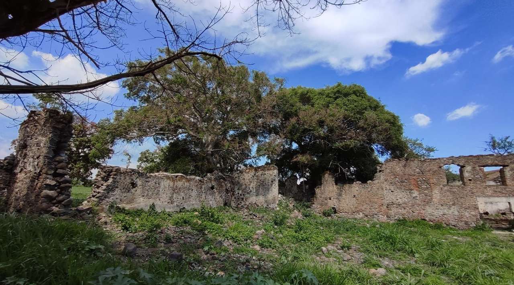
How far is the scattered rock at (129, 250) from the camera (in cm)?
427.7
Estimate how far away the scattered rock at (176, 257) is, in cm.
419.1
